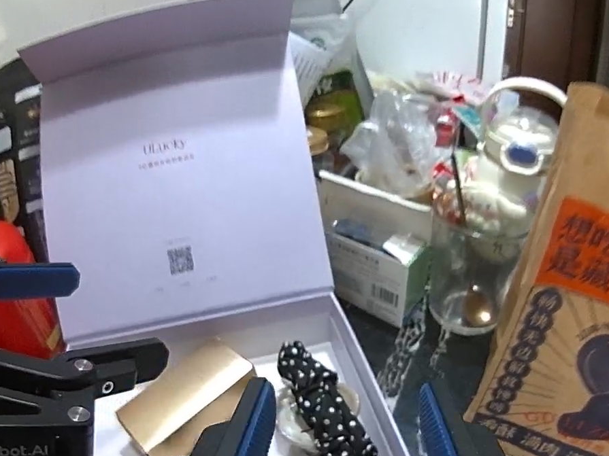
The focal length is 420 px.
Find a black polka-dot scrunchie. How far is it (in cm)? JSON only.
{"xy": [346, 453], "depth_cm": 20.8}
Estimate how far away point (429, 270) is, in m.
0.370
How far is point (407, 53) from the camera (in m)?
0.804
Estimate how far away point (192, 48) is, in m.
0.291
